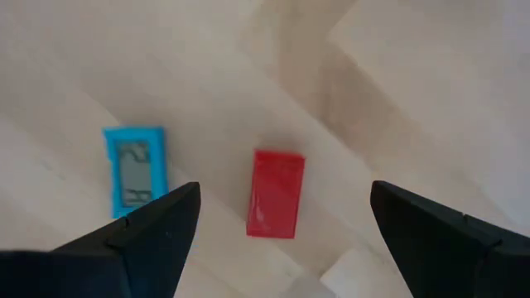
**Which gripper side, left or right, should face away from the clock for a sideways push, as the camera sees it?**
right

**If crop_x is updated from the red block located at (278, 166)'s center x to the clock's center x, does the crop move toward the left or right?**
left

